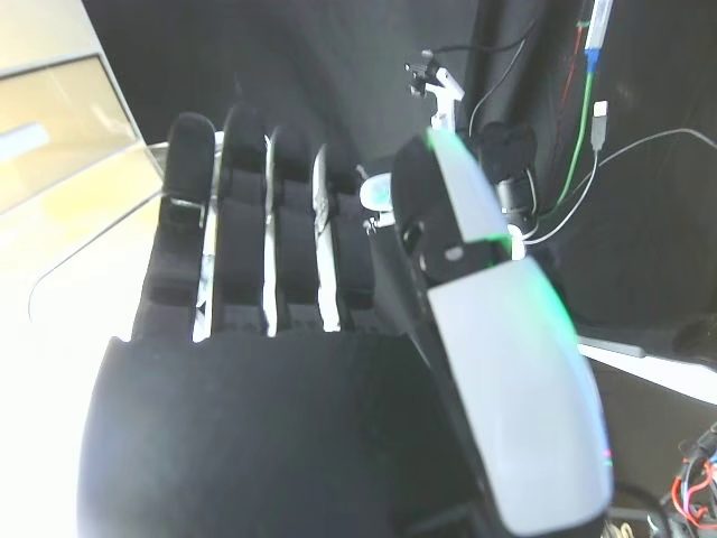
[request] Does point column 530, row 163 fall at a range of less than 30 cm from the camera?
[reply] no
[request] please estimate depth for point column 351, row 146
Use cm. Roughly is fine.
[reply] Approximately 82 cm.
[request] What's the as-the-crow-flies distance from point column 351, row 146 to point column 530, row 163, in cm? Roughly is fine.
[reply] About 46 cm.
